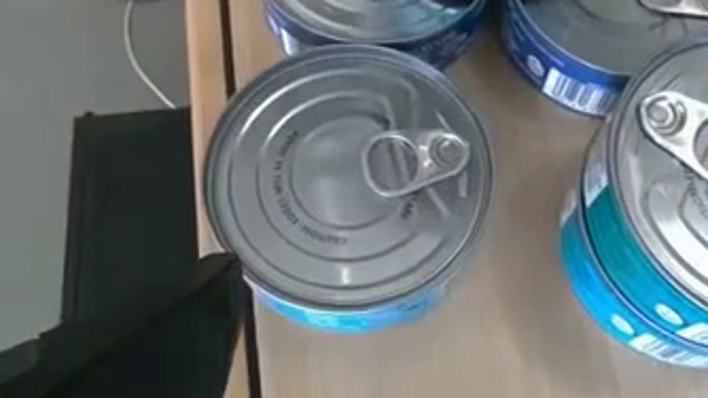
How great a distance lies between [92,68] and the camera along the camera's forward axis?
136.3 centimetres

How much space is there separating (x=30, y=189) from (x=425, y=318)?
1.216 metres

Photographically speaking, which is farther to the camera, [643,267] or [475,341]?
[475,341]

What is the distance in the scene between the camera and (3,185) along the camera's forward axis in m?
1.288

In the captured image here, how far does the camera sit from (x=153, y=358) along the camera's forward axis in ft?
0.277

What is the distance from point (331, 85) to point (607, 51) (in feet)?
0.298

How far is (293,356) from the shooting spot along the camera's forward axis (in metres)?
0.215

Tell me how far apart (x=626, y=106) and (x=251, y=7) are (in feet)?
0.486

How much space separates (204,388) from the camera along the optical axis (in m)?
0.097

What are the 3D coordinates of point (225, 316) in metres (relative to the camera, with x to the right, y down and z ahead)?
(-0.018, 0.017, 0.103)

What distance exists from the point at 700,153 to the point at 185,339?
13.8cm

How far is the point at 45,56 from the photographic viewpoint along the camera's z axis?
1381mm

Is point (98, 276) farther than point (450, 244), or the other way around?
point (98, 276)

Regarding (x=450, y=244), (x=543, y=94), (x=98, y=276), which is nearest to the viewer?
(x=450, y=244)

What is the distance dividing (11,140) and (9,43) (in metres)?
0.214

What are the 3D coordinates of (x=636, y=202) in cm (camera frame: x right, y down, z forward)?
(7.1, 0.1, 16.4)

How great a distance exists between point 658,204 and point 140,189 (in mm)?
651

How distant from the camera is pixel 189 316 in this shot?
3.62 inches

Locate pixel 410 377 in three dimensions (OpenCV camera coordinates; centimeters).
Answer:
(1.8, 5.4, 20.9)

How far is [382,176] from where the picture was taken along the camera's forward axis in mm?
202

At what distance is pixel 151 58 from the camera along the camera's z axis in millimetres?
1365

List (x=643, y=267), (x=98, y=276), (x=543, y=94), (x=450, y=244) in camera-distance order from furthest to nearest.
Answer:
(x=98, y=276), (x=543, y=94), (x=450, y=244), (x=643, y=267)

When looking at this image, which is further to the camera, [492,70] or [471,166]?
[492,70]
